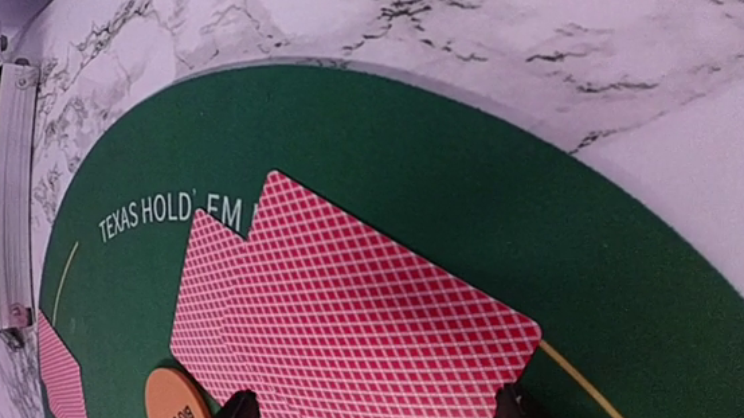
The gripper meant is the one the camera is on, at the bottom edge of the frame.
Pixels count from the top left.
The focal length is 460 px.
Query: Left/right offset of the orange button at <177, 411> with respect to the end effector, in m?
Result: left by 0.079 m
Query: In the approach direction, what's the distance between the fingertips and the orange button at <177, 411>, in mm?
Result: 40 mm
